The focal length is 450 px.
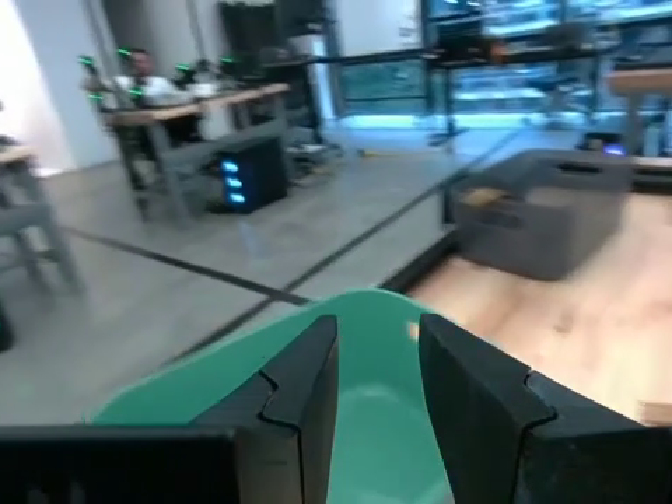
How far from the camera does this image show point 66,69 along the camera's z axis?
421.4cm

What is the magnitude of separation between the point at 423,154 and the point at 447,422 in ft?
13.900

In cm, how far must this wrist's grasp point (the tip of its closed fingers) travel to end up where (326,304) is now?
20.5

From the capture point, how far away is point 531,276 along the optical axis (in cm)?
45.5

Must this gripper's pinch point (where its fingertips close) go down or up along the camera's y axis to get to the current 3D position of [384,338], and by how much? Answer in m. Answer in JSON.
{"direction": "down", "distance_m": 0.040}

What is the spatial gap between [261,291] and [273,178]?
1458mm

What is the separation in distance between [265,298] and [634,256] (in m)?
1.824

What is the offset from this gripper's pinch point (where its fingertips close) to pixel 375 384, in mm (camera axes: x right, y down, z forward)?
(19, 77, 224)

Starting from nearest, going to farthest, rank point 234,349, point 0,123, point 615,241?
point 234,349 < point 615,241 < point 0,123

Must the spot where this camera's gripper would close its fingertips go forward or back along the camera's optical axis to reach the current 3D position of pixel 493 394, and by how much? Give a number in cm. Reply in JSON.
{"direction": "back", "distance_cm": 4.2}

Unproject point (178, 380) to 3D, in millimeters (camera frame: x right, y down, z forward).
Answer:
(-94, 76, 268)

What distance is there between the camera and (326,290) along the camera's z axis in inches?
84.83

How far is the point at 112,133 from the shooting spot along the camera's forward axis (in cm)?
329.3

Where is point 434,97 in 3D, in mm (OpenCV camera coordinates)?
(933, -1464, 4298)

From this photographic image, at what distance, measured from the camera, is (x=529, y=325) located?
0.388 meters

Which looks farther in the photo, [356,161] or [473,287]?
[356,161]

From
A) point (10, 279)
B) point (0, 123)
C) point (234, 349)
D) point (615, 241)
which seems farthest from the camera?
point (0, 123)

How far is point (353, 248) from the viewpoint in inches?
99.57

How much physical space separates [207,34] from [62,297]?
8.545ft

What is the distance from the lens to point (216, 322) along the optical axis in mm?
2035

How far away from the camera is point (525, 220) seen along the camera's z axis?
433 millimetres

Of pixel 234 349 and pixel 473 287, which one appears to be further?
pixel 473 287

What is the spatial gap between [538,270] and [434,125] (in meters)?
4.216

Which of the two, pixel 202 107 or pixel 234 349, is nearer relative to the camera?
pixel 234 349

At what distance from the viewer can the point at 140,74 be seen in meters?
3.231

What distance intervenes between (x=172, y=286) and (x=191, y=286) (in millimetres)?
112

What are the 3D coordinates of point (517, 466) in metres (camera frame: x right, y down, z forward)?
(0.024, 0.029, 0.060)
